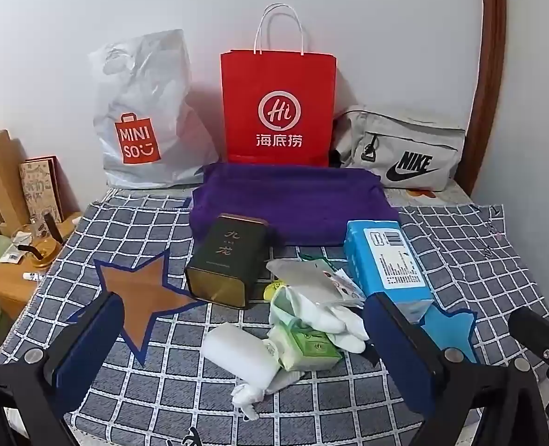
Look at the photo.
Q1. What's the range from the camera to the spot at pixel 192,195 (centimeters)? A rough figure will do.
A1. around 56 centimeters

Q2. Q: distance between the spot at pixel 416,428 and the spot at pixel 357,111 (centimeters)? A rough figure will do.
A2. around 58 centimeters

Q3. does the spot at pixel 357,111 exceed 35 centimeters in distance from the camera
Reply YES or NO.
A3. YES

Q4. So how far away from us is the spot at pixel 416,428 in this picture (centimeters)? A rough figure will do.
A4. around 23 centimeters

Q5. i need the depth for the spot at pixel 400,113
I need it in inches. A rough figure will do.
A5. around 23 inches

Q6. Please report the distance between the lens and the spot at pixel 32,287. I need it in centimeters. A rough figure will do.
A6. around 52 centimeters

